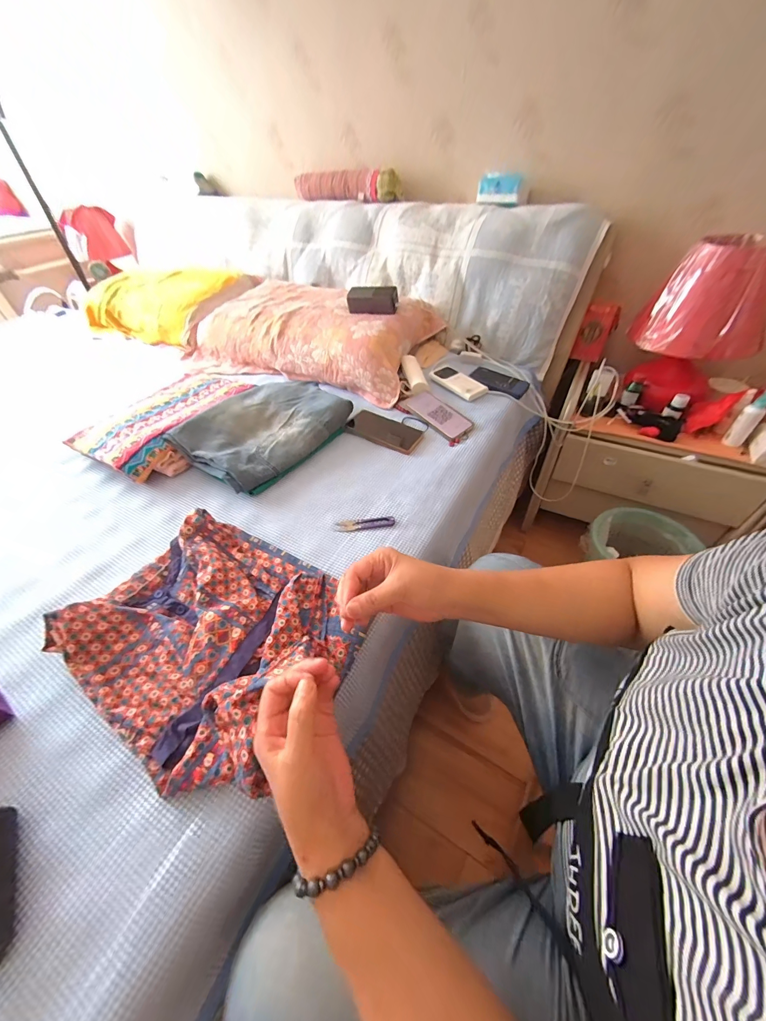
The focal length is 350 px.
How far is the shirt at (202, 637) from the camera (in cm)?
45.4
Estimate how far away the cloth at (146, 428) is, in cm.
78.3
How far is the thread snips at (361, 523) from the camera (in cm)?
61.6
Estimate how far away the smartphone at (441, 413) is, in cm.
80.7
